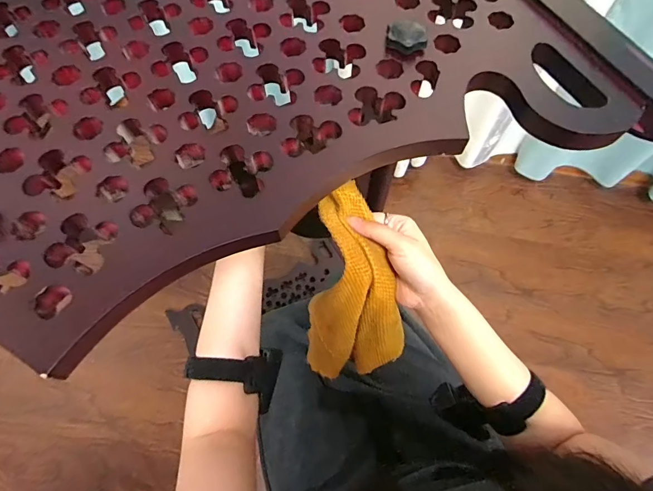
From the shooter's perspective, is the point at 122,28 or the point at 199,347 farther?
the point at 199,347

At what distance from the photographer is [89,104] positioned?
262 millimetres

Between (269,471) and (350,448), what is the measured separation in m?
0.119

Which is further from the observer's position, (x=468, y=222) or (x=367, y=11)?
(x=468, y=222)

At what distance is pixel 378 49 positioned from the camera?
0.937 ft

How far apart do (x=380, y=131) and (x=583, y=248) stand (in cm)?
126.2

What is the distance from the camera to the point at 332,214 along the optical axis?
1.226ft

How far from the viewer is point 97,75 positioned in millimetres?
273

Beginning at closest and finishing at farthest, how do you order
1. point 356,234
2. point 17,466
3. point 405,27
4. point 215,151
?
point 215,151, point 405,27, point 356,234, point 17,466

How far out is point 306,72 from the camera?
0.278 meters

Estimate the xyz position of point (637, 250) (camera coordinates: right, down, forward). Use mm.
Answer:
(983, 17, 1247)

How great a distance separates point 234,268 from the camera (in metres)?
0.395

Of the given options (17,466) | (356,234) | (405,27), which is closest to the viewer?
(405,27)

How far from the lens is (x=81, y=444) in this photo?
105.5 centimetres

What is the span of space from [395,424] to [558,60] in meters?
0.508

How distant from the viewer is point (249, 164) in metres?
0.250

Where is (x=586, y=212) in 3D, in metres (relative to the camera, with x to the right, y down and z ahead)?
(0.841, -0.105, 1.273)

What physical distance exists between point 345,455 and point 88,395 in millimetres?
884

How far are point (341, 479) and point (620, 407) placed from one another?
3.057 feet

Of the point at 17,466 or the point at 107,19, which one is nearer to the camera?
the point at 107,19

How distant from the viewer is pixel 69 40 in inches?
11.26

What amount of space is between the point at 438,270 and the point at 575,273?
3.641 ft

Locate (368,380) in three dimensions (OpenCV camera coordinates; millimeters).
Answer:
(65, 208, 608)
